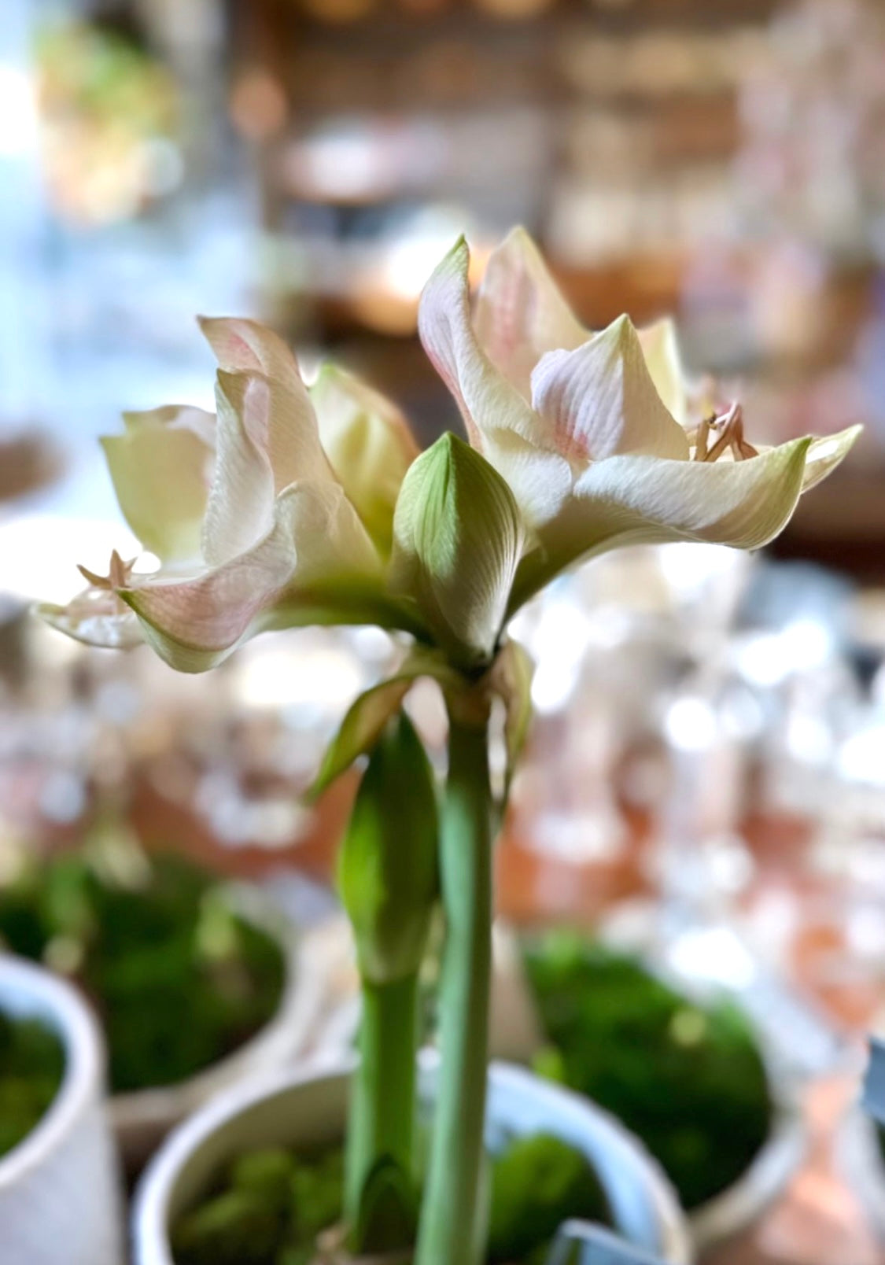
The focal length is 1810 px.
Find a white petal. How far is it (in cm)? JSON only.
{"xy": [683, 499], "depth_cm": 57.7}
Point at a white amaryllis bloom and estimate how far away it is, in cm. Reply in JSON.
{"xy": [436, 509], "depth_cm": 58.5}
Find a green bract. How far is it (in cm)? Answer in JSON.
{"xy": [391, 857], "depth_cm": 65.5}
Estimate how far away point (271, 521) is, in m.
0.594
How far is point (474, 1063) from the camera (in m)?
0.666
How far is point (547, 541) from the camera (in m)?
0.629
